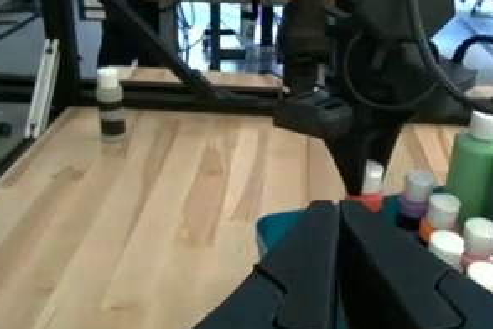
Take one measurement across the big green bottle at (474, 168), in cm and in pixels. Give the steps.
Real span ~ 3.8 cm
Endpoints: (451, 160), (491, 175)
Span in pixels = sqrt((491 - 451)**2 + (175 - 160)**2) = 43 px
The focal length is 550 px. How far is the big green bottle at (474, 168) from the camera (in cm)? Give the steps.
Depth = focal length * real span / span in pixels = 550 * 3.8 / 43 = 48.6 cm
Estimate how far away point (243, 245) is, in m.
0.562
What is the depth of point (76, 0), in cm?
80.1
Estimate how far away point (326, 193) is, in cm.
66.0
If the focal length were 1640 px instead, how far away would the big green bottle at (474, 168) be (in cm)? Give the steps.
Depth = focal length * real span / span in pixels = 1640 * 3.8 / 43 = 144.9 cm
